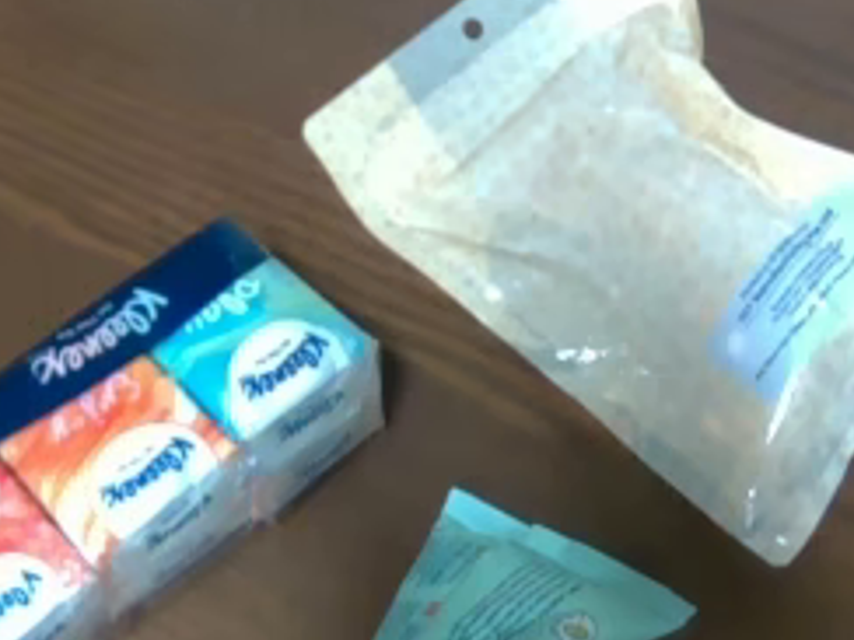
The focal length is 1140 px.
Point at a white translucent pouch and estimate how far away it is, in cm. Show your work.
Pixel: (663, 243)
Edges: (459, 7), (848, 453)
Size in pixels = √((848 − 459)² + (453 − 7)²) = 592 px
Actual size ≈ 21.9 cm
Distance = focal length × actual size ÷ size in pixels = 1140 × 21.9 ÷ 592 = 42.2 cm
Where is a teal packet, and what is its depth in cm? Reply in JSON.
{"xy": [523, 610], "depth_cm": 31.3}
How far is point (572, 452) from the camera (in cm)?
38.6
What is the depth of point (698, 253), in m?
0.383
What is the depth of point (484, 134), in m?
0.426
